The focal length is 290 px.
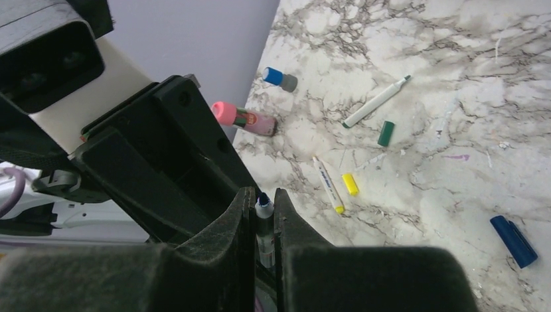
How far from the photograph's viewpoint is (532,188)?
0.235 metres

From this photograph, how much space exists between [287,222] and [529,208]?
24.9 centimetres

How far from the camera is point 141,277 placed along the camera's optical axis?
0.032 meters

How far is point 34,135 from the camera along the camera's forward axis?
181 mm

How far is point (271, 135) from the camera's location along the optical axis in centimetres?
60.4

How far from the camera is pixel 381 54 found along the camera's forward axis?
0.399 metres

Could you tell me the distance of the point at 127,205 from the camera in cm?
15.3

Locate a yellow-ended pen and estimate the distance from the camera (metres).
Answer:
[328,184], 0.423 metres

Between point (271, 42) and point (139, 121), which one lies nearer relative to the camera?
point (139, 121)

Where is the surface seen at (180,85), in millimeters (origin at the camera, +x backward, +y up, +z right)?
(-150, 36, -49)

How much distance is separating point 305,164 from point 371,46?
20.9cm

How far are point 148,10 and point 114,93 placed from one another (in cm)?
59.8

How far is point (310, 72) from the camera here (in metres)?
0.533

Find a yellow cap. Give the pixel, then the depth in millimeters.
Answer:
[350, 184], 389 millimeters

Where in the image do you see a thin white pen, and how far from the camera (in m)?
[263,212], 0.114 m

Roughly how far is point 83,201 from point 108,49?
0.611 ft

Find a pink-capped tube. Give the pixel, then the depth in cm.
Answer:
[243,119], 55.0 cm

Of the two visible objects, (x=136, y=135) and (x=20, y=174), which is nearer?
(x=136, y=135)

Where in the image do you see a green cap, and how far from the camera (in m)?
(386, 133), 0.358 m

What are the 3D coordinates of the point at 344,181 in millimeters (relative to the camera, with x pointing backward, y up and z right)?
(-396, -35, 95)

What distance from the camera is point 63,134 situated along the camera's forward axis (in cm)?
14.1

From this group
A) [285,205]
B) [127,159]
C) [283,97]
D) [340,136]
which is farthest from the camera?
[283,97]
